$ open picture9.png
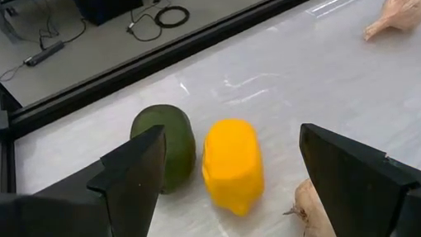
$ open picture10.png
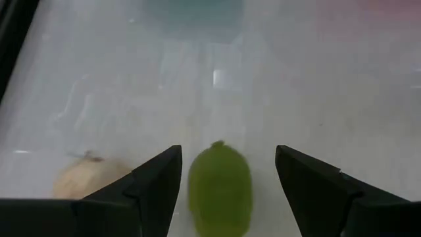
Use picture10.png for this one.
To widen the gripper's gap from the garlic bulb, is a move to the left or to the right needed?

Right

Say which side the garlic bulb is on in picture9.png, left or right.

Right

